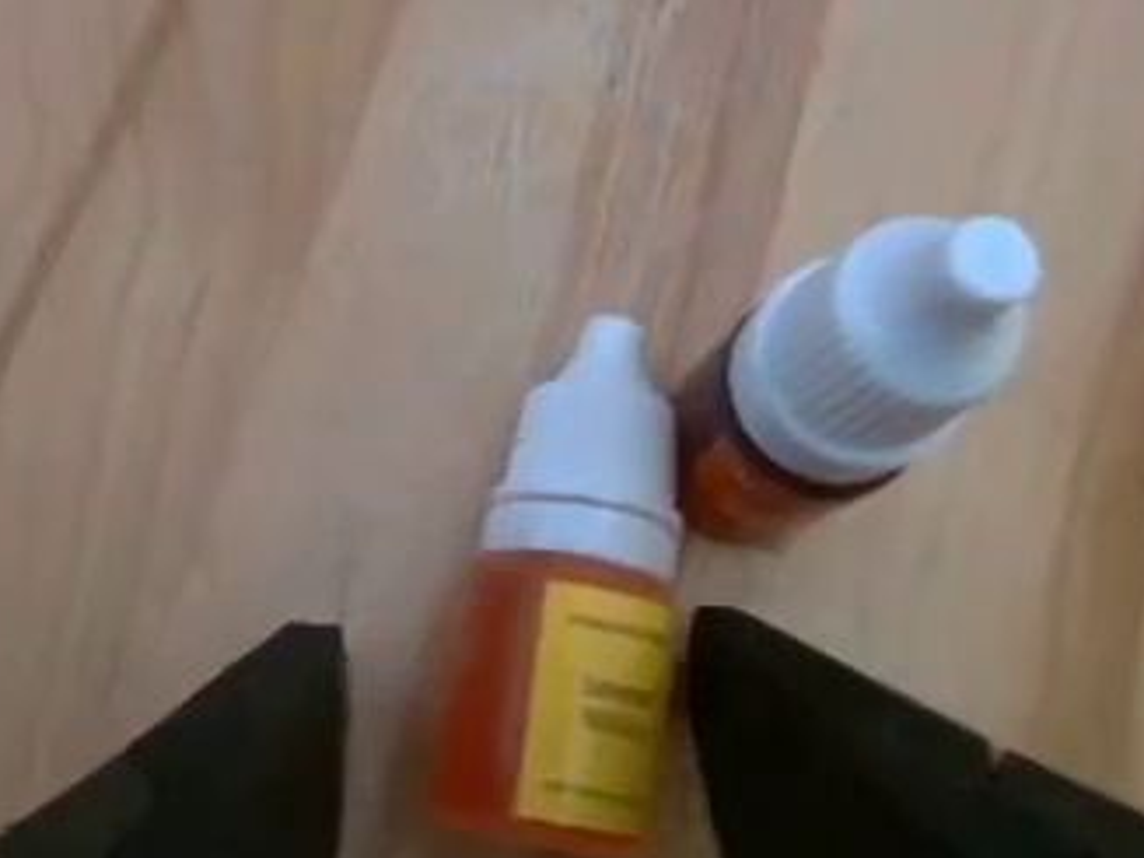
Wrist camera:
narrower than 3.4 centimeters, the cap located at (582, 502)?
Answer: Yes.
I'm curious how wide the small orange-labelled food coloring bottle located at (558, 656) is. Give it in centimeters.
Answer: Around 1.7 centimeters.
Estimate the physical length of the small orange-labelled food coloring bottle located at (558, 656) from the picture. Give it in centimeters.
Answer: Around 4.7 centimeters.
Along the viewing direction, how far away is the small orange-labelled food coloring bottle located at (558, 656)? Give it in centimeters.
Answer: Around 9.4 centimeters.
How much distance separates the camera from the cap located at (582, 502)? Give it in centimeters.
Answer: Around 9.8 centimeters.
